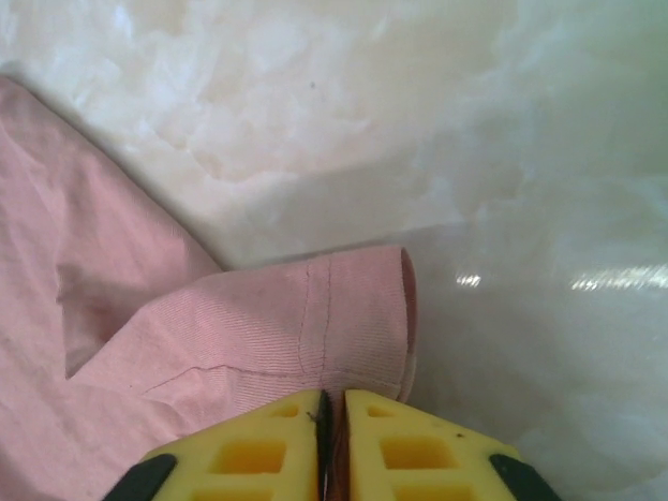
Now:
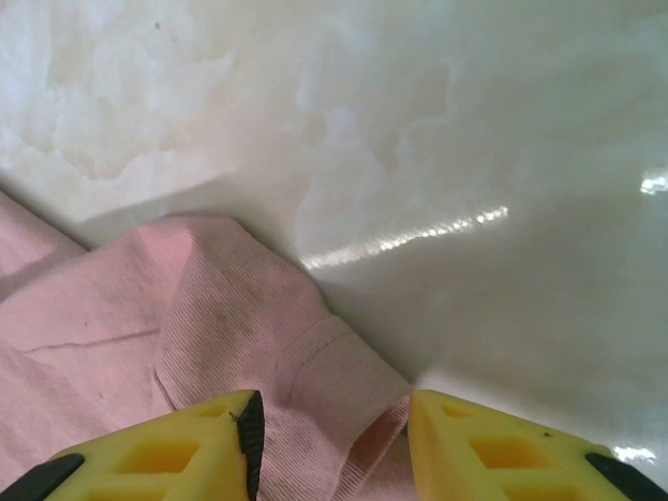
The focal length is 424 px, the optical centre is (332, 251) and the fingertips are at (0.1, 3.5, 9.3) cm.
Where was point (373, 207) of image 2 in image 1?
[451, 248]
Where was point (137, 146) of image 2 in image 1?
[266, 163]
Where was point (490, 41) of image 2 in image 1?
[554, 161]
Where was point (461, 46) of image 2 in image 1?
[535, 160]
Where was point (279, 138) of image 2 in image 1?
[389, 186]
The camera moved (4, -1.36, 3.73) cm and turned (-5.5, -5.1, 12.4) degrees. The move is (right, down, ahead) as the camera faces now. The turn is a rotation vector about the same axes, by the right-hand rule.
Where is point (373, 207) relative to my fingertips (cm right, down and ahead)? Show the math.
Same point in image 1: (451, 248)
Lens distortion: small
Corrected for the turn = (451, 248) rotated by (5.5, 5.1, -12.4) degrees = (486, 176)
Parallax in x = 486 - 373 = 113 px
Pixels from centre = 486 - 332 = 154 px
Depth = (focal length × move right - pixels from centre × move ahead) / parallax = (424 × 4 - 154 × 3.73) / 113 = (1696 - 574.42) / 113 = 1121.58 / 113 = 9.9 cm
Right of the camera = (x - centre x) × depth / focal length = (373 - 332) × 9.9 / 424 = 1.0 cm
Down from the camera = (y - centre y) × depth / focal length = (207 - 251) × 9.9 / 424 = -1.0 cm
Offset = (right, down, depth) - fingertips = (1.0, -1.0, 9.9) - (0.1, 3.5, 9.3) = (0.9, -4.5, 0.6) cm
Would closing now pinch that exact spot? no
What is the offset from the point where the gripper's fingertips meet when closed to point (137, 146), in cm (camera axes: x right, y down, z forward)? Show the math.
Same point in image 1: (266, 163)
Lens distortion: small
Corrected for the turn = (266, 163) rotated by (5.5, 5.1, -12.4) degrees = (281, 134)
Parallax in x = 281 - 137 = 144 px
Pixels from centre = 281 - 332 = -51 px
Depth = (focal length × move right - pixels from centre × move ahead) / parallax = (424 × 4 - (-51) × 3.73) / 144 = (1696 - (-190.23)) / 144 = 1886.23 / 144 = 13.1 cm
Right of the camera = (x - centre x) × depth / focal length = (137 - 332) × 13.1 / 424 = -6.0 cm
Down from the camera = (y - centre y) × depth / focal length = (146 - 251) × 13.1 / 424 = -3.2 cm
Offset = (right, down, depth) - fingertips = (-6.0, -3.2, 13.1) - (0.1, 3.5, 9.3) = (-6.1, -6.7, 3.8) cm
Would closing now pinch that exact spot? no
